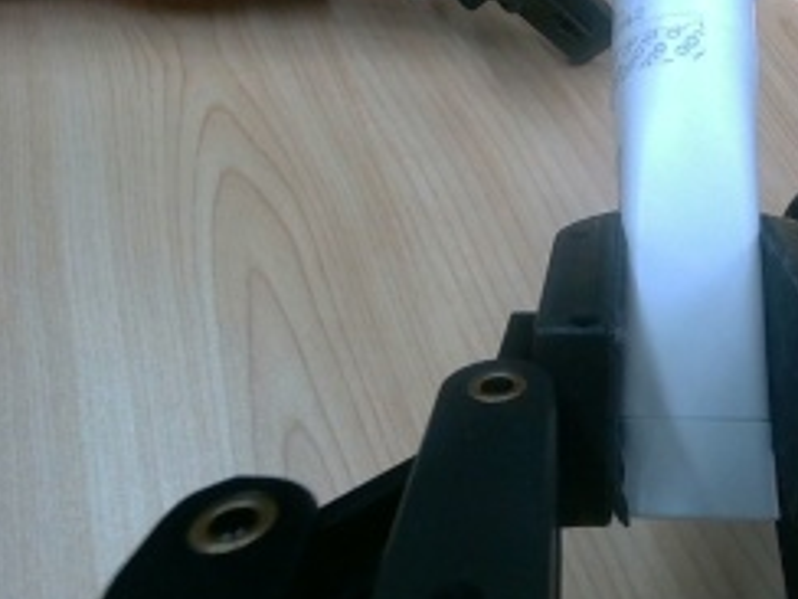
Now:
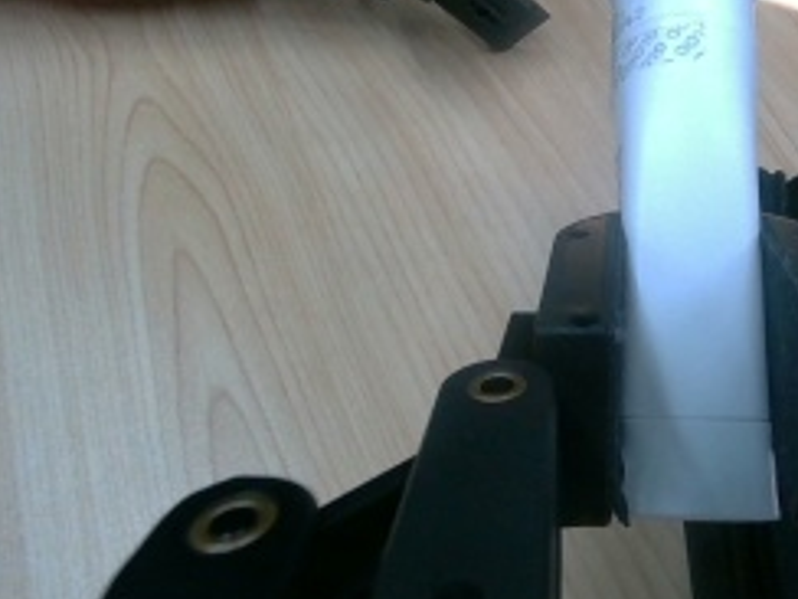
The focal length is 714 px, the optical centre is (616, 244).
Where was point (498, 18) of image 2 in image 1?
[584, 32]
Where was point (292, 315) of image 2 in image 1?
[369, 343]
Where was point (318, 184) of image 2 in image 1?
[394, 202]
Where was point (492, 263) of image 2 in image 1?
hidden
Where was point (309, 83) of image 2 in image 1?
[383, 94]
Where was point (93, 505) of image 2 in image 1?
hidden
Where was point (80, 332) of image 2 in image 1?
[152, 353]
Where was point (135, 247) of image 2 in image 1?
[208, 264]
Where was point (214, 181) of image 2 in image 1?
[288, 196]
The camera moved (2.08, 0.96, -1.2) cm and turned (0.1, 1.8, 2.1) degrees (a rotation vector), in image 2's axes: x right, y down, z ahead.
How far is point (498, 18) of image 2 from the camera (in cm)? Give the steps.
Match in image 1: (584, 32)
Lens distortion: small
Without the rotation = (584, 32) rotated by (-0.1, -1.8, -2.1) degrees = (554, 35)
Disparity in x = 554 - 498 = 56 px
Pixels from centre = 554 - 616 = -62 px
Depth = (focal length * move right - pixels from centre * move ahead) / disparity = (714 * 2.08 - (-62) * (-1.2)) / 56 = (1485.12 - 74.4) / 56 = 1410.72 / 56 = 25.2 cm
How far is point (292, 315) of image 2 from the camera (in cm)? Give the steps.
Match in image 1: (369, 343)
Lens distortion: small
Without the rotation = (369, 343) rotated by (-0.1, -1.8, -2.1) degrees = (347, 355)
Disparity in x = 347 - 292 = 55 px
Pixels from centre = 347 - 616 = -269 px
Depth = (focal length * move right - pixels from centre * move ahead) / disparity = (714 * 2.08 - (-269) * (-1.2)) / 55 = (1485.12 - 322.8) / 55 = 1162.32 / 55 = 21.1 cm
